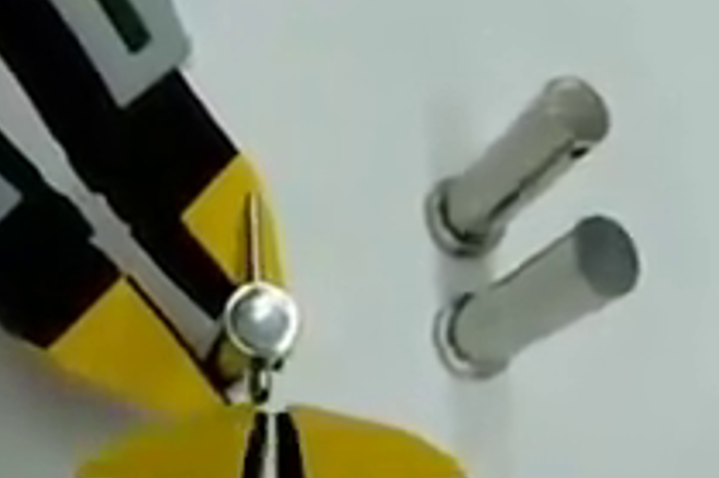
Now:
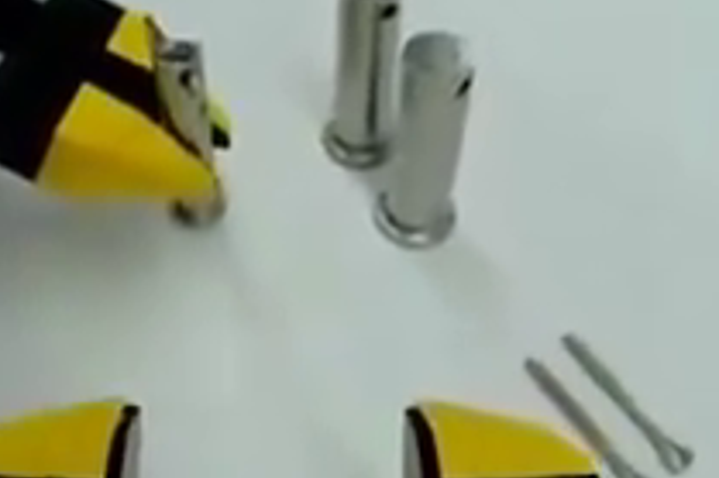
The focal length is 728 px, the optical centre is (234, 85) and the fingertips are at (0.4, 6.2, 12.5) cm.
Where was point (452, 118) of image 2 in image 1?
[571, 309]
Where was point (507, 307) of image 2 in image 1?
[509, 472]
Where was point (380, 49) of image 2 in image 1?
[547, 171]
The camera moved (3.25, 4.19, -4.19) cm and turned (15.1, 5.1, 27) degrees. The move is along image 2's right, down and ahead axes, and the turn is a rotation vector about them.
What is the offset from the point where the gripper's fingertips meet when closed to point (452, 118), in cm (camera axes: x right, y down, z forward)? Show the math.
Match in image 1: (571, 309)
Lens distortion: noticeable, but triangulation still works here
Without the rotation = (571, 309) rotated by (-15.1, -5.1, -27) degrees = (635, 338)
Disparity in y = 338 - 118 = 220 px
Pixels from centre = 338 - 85 = 253 px
Depth = (focal length * move down - pixels from centre * move ahead) / disparity = (728 * 4.19 - 253 * (-4.19)) / 220 = (3050.32 - (-1060.07)) / 220 = 4110.39 / 220 = 18.7 cm
Right of the camera ~ 5.8 cm
Down from the camera ~ 0.9 cm
From the fingertips = (right, down, depth) - fingertips = (5.8, 0.9, 18.7) - (0.4, 6.2, 12.5) = (5.4, -5.3, 6.2) cm
Would closing now pinch that exact spot? no
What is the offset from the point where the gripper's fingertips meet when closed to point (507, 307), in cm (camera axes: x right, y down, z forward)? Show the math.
Match in image 1: (509, 472)
Lens distortion: too large to triangulate
Depth ~ 18.9 cm
Right of the camera ~ 7.7 cm
Down from the camera ~ 6.3 cm
From the fingertips = (right, down, depth) - fingertips = (7.7, 6.3, 18.9) - (0.4, 6.2, 12.5) = (7.3, 0.1, 6.4) cm
Would closing now pinch that exact spot? no
